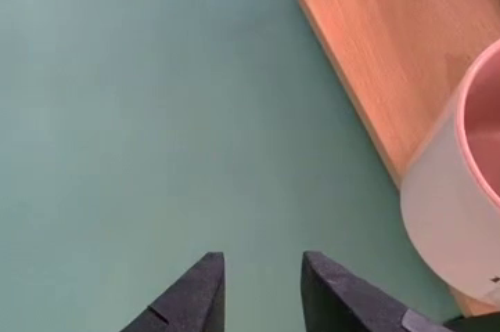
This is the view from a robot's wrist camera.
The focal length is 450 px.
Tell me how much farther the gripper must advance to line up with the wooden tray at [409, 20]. Something like 22.0 centimeters.
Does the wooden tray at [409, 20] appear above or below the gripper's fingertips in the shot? The wooden tray at [409, 20] appears above the gripper's fingertips in the shot.
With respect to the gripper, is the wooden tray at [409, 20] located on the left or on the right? The answer is right.
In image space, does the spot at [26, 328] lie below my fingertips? Yes.
